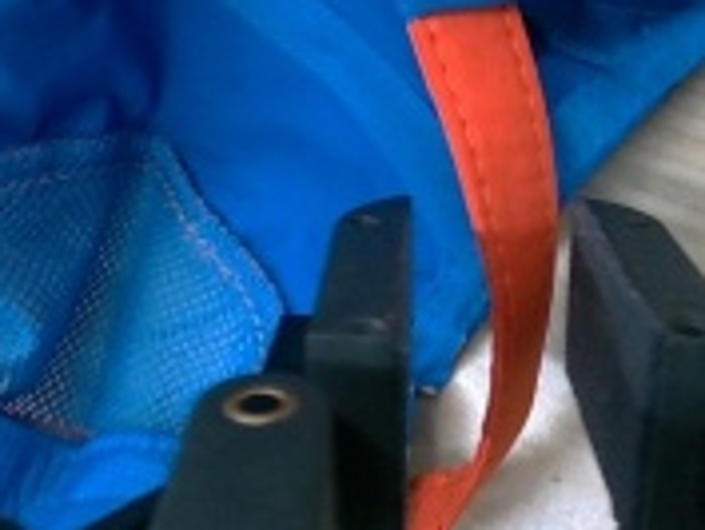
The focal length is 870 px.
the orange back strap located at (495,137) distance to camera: 3.4 inches
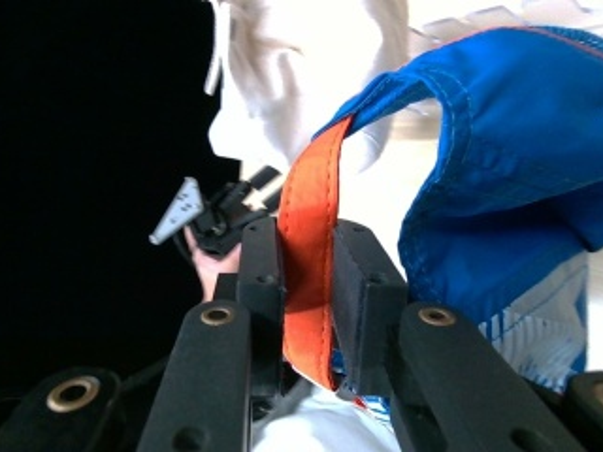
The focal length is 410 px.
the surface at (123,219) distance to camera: 46.0 inches
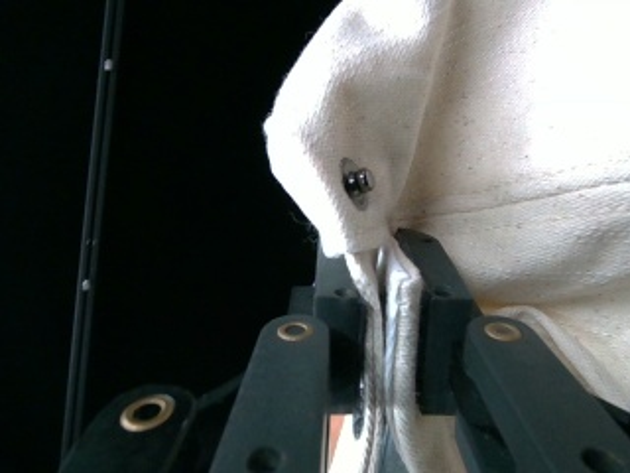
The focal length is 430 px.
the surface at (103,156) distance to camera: 40.8 inches
